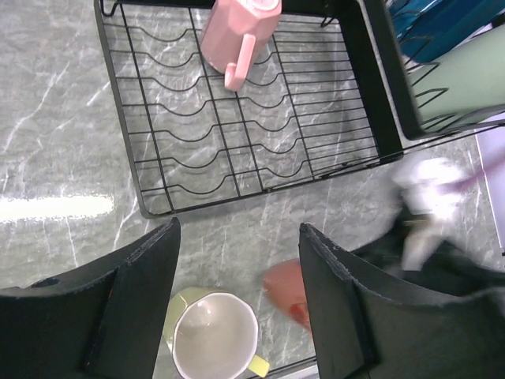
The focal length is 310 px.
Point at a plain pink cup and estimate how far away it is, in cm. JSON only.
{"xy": [239, 29], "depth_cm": 35.1}
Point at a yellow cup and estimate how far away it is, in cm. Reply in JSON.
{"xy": [211, 325], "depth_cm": 35.2}
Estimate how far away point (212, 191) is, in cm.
39.6
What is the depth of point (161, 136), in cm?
39.4
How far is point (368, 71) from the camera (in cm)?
51.8
